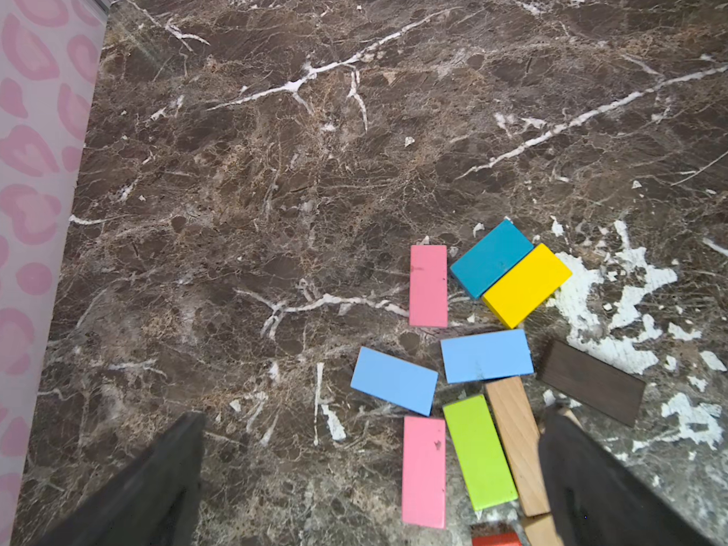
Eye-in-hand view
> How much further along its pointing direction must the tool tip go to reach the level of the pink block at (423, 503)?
2.9 inches
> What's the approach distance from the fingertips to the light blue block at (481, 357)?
5.1 inches
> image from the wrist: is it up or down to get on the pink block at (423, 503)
Down
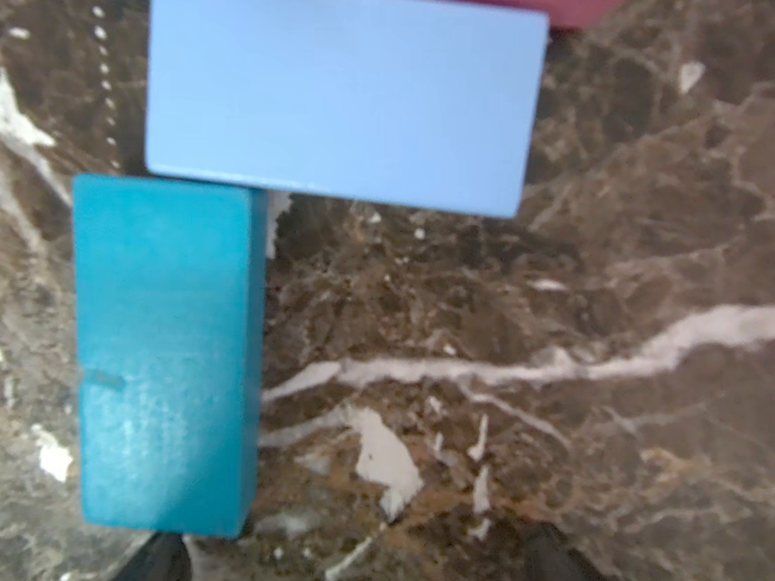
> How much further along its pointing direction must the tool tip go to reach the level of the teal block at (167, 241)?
0.4 inches
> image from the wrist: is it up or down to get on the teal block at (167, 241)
Up
